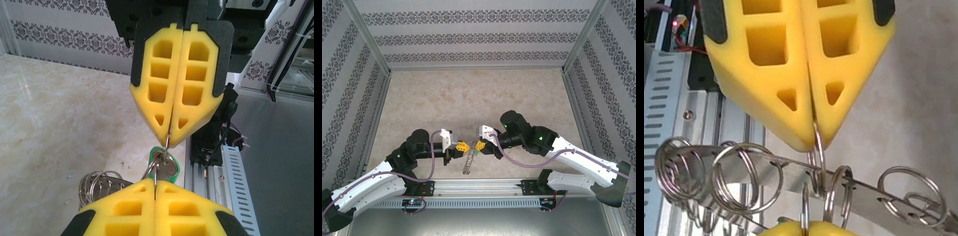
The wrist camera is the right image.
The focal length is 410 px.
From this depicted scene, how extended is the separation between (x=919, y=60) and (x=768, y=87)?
1.104ft

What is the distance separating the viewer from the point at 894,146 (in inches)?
14.49

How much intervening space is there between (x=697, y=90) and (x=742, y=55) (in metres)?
0.326

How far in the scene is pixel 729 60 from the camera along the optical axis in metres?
0.100

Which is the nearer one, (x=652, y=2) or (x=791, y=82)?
(x=791, y=82)

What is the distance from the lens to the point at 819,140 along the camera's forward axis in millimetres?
107

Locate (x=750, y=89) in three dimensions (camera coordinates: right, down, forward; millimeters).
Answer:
(-13, -7, 102)

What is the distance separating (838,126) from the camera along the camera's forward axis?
107mm

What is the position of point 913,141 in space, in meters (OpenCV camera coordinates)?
(0.102, 0.021, 0.369)

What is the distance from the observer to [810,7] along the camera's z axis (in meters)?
0.102

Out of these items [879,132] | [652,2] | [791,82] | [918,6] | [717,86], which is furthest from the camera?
[652,2]

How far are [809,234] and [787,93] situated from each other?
3.6cm

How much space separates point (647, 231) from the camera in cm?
35.1

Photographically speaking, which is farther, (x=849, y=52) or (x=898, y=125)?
(x=898, y=125)

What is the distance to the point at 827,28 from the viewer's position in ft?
0.347

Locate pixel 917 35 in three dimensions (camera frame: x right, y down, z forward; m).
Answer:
(0.124, -0.088, 0.424)

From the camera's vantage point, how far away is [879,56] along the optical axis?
10.6 centimetres

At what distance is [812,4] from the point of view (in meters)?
0.101

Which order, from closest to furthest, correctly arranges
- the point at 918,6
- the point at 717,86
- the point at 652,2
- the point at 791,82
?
the point at 791,82 → the point at 717,86 → the point at 918,6 → the point at 652,2

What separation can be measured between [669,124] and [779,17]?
32.5 cm

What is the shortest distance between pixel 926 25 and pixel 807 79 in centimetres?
36.4

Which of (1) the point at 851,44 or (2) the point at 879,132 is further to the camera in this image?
(2) the point at 879,132

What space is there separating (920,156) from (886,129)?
39 millimetres
